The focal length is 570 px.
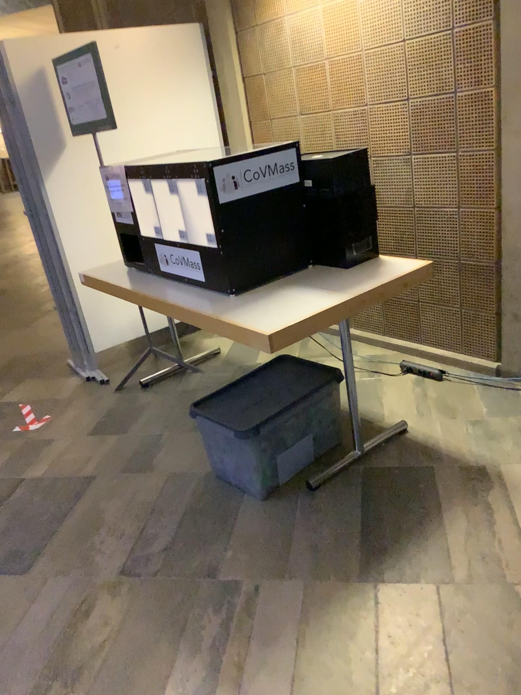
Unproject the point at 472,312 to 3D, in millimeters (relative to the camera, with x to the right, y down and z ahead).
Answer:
(1044, -136, 2816)

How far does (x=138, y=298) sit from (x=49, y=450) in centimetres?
95

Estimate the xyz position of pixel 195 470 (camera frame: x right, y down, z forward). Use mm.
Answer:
(-277, 564, 2496)

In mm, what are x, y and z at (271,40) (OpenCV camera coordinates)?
(67, -1659, 3186)

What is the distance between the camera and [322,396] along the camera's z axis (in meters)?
2.36

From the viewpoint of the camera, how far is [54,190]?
3.27 metres

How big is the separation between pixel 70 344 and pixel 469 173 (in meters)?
2.45

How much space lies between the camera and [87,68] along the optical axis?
2824 mm

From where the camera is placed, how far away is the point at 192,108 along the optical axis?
145 inches

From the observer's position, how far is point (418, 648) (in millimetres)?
1549

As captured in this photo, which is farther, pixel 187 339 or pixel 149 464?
pixel 187 339

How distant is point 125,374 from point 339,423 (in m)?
1.60

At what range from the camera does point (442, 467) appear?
7.40ft

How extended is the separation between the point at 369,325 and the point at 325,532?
1.67m

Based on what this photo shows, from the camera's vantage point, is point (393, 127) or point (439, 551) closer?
point (439, 551)

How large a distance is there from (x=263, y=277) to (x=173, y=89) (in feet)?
6.20

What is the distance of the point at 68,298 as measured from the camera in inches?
138

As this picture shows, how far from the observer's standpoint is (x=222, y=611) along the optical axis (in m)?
1.77

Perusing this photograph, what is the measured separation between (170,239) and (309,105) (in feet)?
4.24

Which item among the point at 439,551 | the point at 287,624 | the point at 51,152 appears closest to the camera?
the point at 287,624

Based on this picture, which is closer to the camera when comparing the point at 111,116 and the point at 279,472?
the point at 279,472

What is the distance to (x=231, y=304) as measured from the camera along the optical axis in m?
2.16

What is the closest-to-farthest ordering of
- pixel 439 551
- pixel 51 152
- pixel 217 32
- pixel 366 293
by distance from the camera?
pixel 439 551, pixel 366 293, pixel 51 152, pixel 217 32
